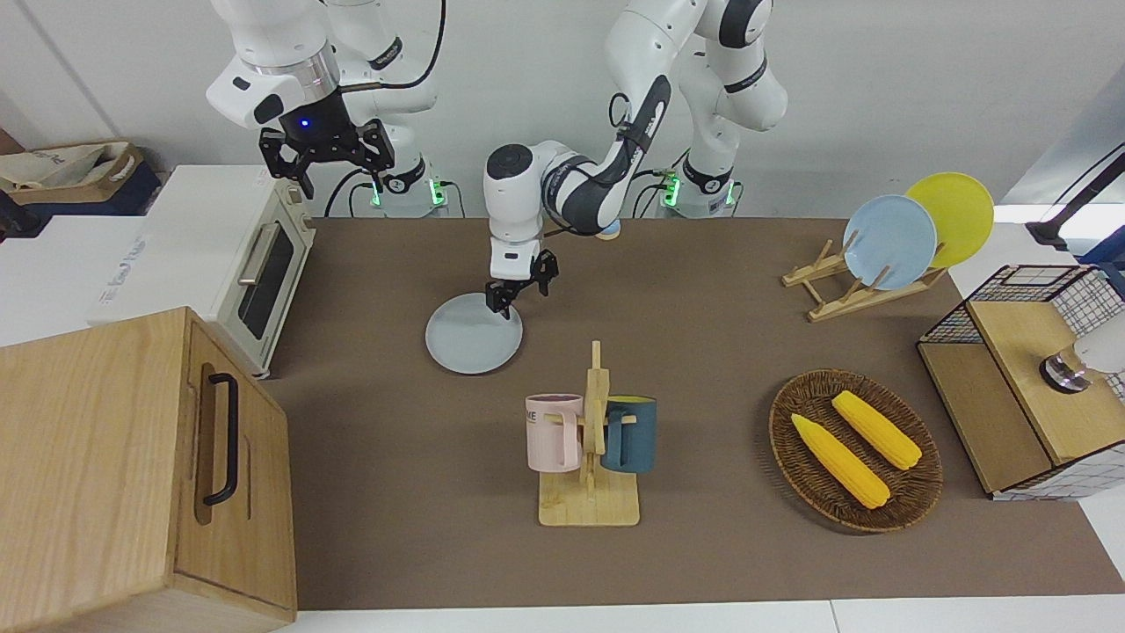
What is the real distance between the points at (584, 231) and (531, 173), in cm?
12.2
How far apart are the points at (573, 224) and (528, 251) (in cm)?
9.3
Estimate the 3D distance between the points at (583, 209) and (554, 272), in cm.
25.3
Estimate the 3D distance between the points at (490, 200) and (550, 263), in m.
0.23
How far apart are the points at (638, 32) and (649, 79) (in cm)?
7.0
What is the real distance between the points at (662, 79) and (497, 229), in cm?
33.6
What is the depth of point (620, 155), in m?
0.80
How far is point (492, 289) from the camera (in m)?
0.96
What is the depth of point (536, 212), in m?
0.84
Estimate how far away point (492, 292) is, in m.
0.96
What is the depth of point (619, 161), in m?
0.80
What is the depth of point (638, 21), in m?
0.79
